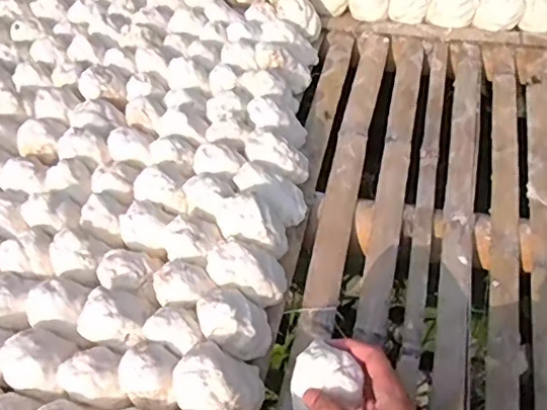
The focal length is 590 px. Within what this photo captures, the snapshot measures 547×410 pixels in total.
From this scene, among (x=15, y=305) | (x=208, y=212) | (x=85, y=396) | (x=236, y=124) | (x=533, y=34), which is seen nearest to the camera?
(x=85, y=396)

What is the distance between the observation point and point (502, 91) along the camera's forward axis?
100.1 centimetres

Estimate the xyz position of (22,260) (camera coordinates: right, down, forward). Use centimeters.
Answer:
(-30.4, 6.7, 70.8)

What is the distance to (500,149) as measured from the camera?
91.1 centimetres

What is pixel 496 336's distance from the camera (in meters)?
0.709

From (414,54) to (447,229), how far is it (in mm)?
402

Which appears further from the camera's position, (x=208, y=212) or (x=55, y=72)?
(x=55, y=72)

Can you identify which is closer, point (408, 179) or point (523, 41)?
point (408, 179)

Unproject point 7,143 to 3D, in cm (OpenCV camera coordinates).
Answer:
(-38.5, -8.9, 85.1)

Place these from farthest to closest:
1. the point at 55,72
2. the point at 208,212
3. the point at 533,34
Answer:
1. the point at 533,34
2. the point at 55,72
3. the point at 208,212

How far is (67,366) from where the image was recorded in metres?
0.600

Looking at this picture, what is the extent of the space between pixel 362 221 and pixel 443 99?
0.301m

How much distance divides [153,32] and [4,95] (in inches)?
10.63

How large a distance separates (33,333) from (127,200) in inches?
8.83

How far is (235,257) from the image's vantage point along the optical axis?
2.273ft

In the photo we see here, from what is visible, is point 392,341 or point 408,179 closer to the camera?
point 392,341

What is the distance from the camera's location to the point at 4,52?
957mm

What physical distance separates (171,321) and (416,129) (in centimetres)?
52.7

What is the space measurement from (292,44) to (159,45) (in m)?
0.227

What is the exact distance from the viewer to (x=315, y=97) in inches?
39.95

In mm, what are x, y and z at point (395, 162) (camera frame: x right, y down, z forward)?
(186, -65, 901)

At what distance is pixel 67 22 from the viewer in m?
1.038

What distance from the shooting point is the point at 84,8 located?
41.62 inches
